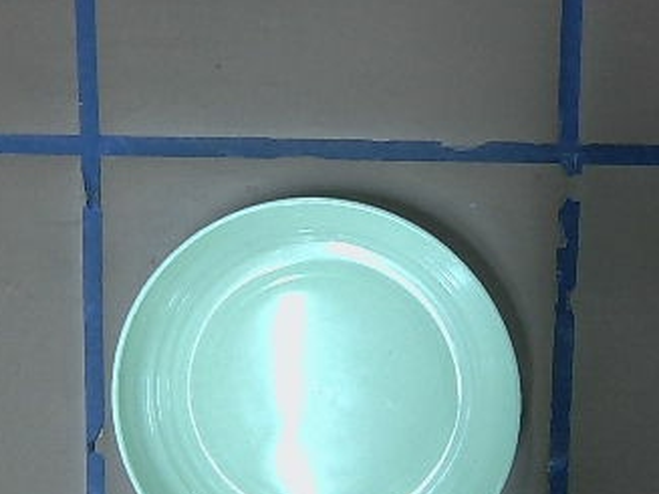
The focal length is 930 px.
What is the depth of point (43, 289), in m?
0.48
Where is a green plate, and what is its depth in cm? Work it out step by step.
Location: (319, 392)
Edge pixels: (111, 399), (520, 399)
Size in pixels = 520 - 111 = 409 px
Actual size ≈ 20.7 cm
Depth = focal length · actual size / size in pixels = 930 · 20.7 / 409 = 47.1 cm
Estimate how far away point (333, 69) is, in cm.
46.4
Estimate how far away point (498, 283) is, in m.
0.47
